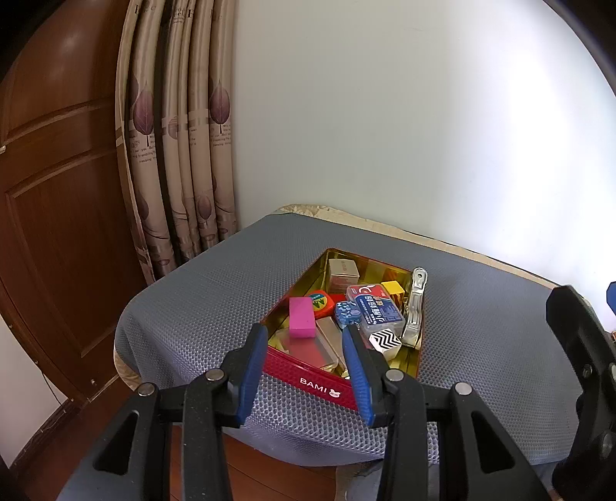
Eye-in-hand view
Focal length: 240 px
- Viewed from the camera, which direction does the pink block at (x=302, y=326) move if it trades places with the silver clip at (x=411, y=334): left or right?
- Right.
- In a list sorted by increasing x-coordinate, would an object exactly at the image centre come before or after the silver clip?
- Before.
